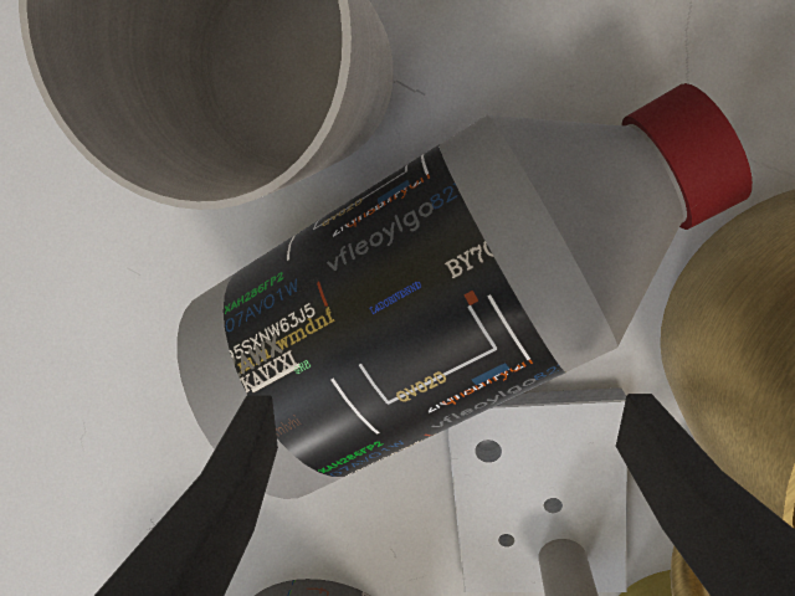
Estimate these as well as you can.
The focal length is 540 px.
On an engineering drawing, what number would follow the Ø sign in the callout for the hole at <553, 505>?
0.6cm
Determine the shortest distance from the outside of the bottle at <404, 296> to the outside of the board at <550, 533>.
1.6cm
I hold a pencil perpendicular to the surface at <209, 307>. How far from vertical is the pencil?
64°
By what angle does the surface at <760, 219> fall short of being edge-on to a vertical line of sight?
7°
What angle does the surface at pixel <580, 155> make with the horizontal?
52°
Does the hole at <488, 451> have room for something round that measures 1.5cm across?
no
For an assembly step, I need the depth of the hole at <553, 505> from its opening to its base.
0.5cm
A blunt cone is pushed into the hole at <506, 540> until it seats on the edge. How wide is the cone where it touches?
0.6cm
